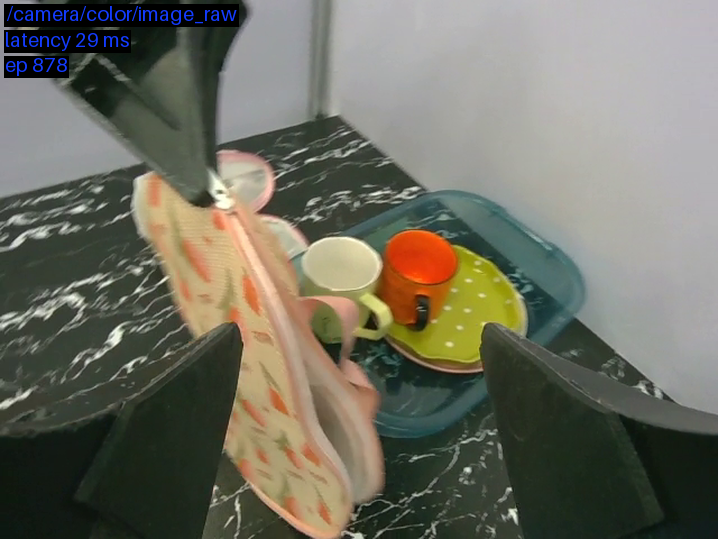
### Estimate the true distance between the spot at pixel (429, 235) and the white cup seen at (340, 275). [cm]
Just about 13.4 centimetres.

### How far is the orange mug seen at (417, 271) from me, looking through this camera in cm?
50.4 centimetres or so.

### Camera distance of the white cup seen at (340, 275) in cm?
The camera is 45.6 centimetres from the white cup seen at (340, 275).

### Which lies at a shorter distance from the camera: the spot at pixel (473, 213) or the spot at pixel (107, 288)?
The spot at pixel (107, 288), I think.

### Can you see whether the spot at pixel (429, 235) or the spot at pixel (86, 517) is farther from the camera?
The spot at pixel (429, 235), I'd say.

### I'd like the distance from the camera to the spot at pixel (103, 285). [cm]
I'd say 54.9 centimetres.

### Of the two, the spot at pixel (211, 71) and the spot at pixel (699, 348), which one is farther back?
It would be the spot at pixel (699, 348).

